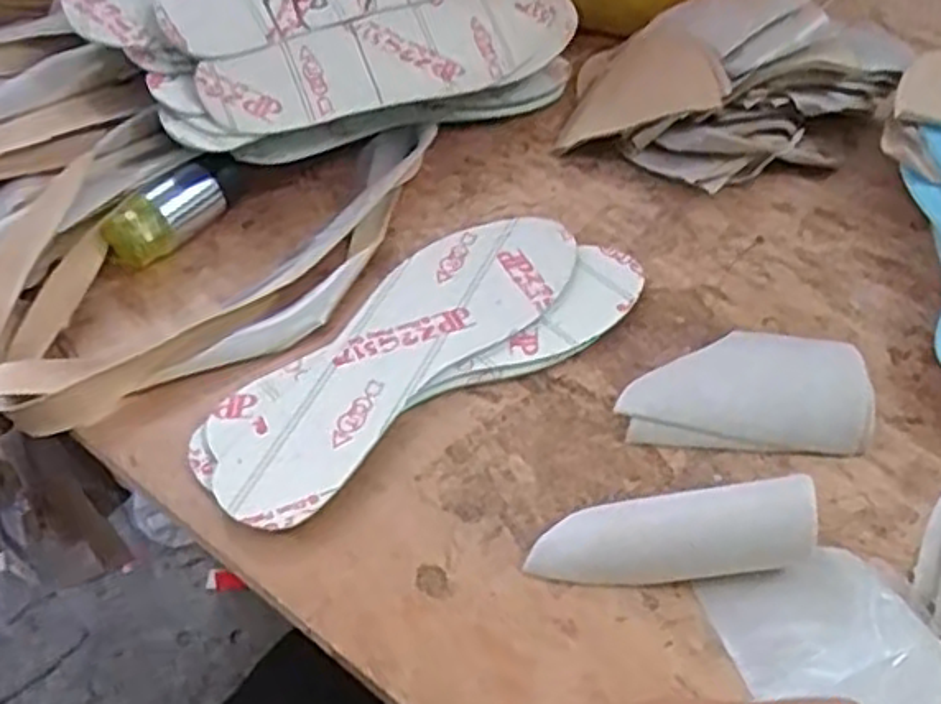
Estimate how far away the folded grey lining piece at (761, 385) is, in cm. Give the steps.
Opposite edges: (616, 399), (874, 414)
True span ≈ 11.9 cm
Span in pixels = √((874 − 616)² + (414 − 399)²) = 258 px
Focal length ≈ 920 px
Distance = focal length × true span ÷ span in pixels = 920 × 11.9 ÷ 258 = 42.4 cm
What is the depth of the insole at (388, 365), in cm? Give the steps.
Opposite edges: (222, 507), (551, 219)
True span ≈ 21.0 cm
Span in pixels = √((551 − 222)² + (507 − 219)²) = 437 px
Distance = focal length × true span ÷ span in pixels = 920 × 21.0 ÷ 437 = 44.2 cm
